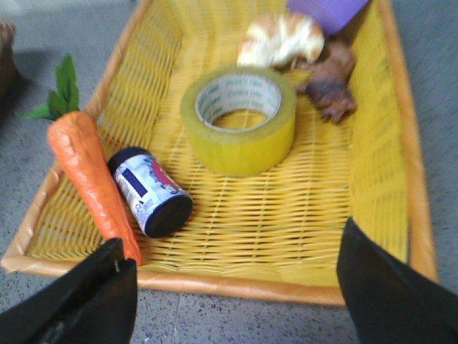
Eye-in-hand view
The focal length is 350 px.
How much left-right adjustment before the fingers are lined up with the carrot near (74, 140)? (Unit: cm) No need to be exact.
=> Best guess: 13 cm to the left.
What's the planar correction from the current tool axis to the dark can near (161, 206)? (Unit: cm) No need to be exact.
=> The gripper should go 6 cm to the left and 6 cm down.
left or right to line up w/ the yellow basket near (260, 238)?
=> Right.
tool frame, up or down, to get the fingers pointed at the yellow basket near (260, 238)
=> Move down.
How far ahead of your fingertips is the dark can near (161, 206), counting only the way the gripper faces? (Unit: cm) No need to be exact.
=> Roughly 15 cm.
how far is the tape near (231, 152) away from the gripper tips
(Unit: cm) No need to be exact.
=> Something like 20 cm.
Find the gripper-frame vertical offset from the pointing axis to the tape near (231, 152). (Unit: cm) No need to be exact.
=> The TCP, moving up or down in the end effector's frame to center on the tape near (231, 152), needs to go 3 cm down.
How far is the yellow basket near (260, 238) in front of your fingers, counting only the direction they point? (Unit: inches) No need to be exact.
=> 6 in forward.
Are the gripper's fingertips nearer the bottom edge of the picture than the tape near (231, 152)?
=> Yes.
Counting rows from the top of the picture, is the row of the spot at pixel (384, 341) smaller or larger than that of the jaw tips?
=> The row number is larger for the spot at pixel (384, 341).
